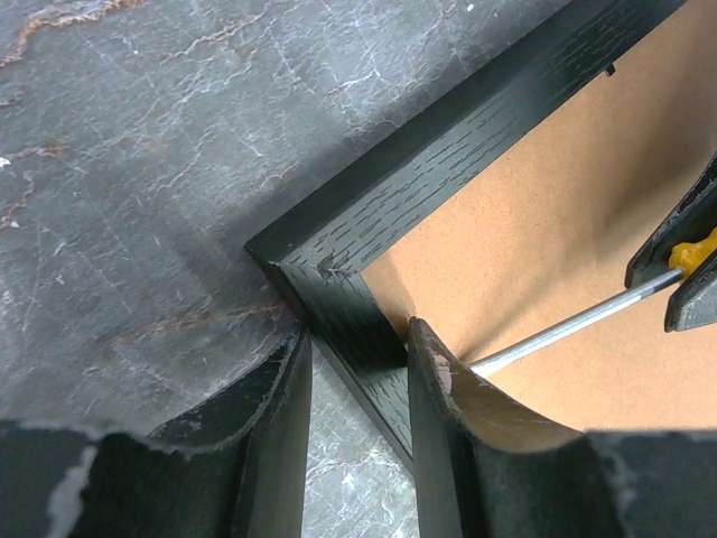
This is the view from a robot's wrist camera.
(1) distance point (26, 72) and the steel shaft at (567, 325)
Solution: It's about 17.2 centimeters.
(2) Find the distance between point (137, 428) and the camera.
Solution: Maybe 13.8 centimeters.
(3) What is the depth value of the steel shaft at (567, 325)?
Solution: About 16.9 centimeters.
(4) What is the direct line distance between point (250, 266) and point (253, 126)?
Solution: Around 4.0 centimeters.
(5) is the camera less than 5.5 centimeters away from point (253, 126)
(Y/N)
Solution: N
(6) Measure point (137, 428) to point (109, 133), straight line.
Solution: approx 8.1 centimeters
